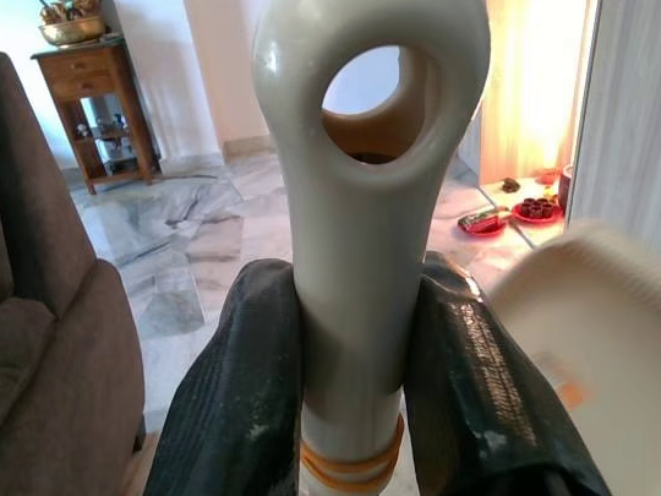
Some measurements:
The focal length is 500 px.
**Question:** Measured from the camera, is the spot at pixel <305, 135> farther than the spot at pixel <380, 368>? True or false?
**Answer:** False

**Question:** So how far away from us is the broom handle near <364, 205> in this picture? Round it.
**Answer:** 7 cm

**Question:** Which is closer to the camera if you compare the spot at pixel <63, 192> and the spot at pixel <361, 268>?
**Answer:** The spot at pixel <361, 268>

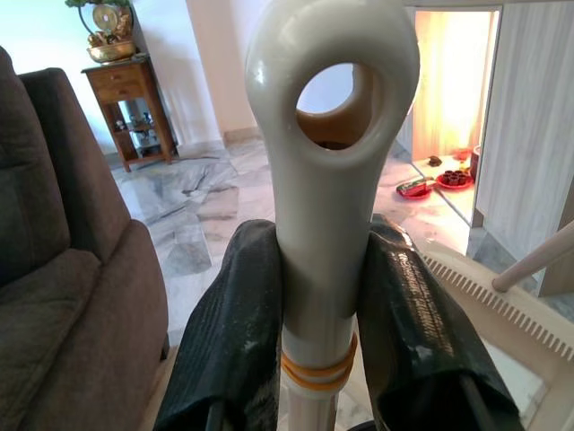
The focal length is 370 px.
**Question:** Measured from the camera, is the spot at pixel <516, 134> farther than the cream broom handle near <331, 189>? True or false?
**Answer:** True

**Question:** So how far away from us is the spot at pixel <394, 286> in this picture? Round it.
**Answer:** 7 cm

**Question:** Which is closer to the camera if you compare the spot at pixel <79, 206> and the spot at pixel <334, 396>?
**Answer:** The spot at pixel <334, 396>

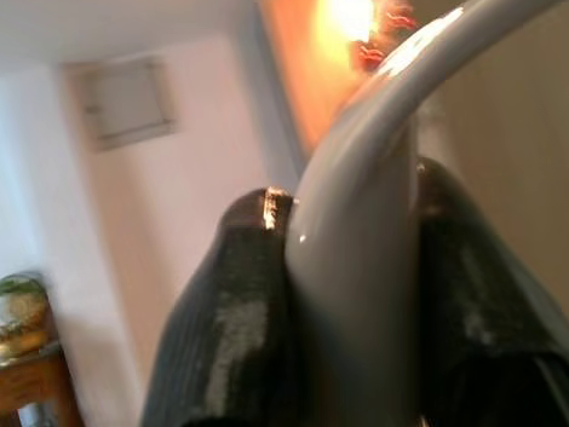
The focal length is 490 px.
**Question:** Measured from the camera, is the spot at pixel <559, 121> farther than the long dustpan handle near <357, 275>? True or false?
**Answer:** True

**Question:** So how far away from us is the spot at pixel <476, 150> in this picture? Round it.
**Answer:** 78 cm

